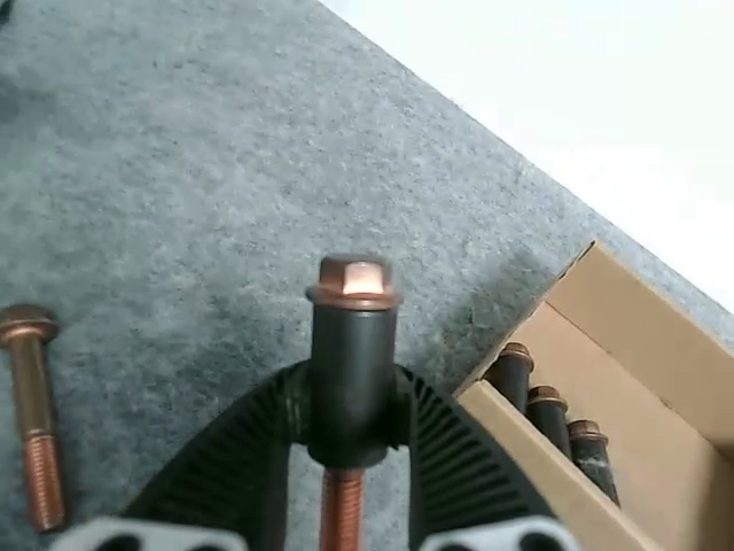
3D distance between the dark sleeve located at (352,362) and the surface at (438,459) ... 0.028 m
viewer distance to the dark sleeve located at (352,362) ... 0.111 m
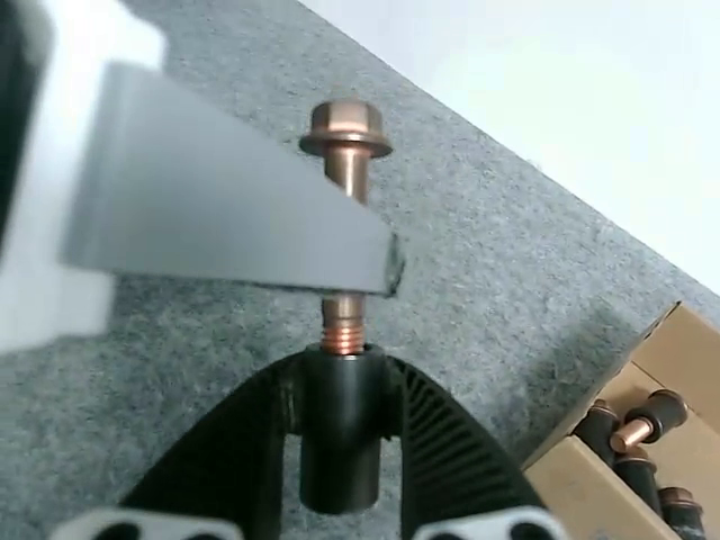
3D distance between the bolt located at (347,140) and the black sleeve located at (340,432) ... 0.064 m
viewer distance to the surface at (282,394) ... 0.110 m
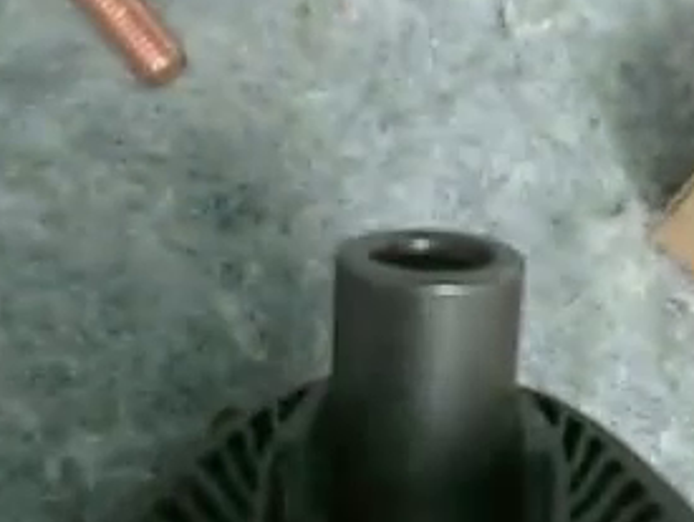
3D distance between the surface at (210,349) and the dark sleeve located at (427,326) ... 0.071 m
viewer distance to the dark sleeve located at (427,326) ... 0.111 m
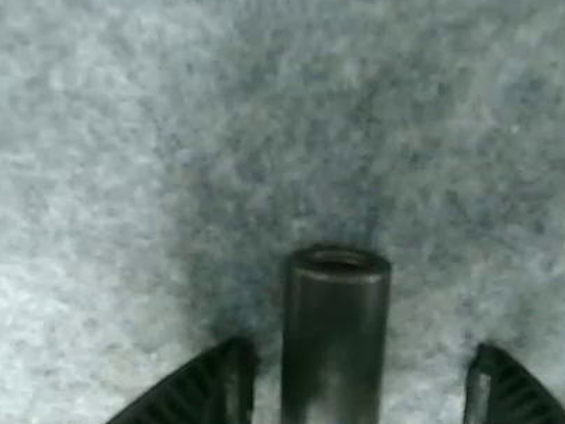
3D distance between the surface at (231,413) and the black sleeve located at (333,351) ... 0.022 m
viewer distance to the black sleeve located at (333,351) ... 0.116 m
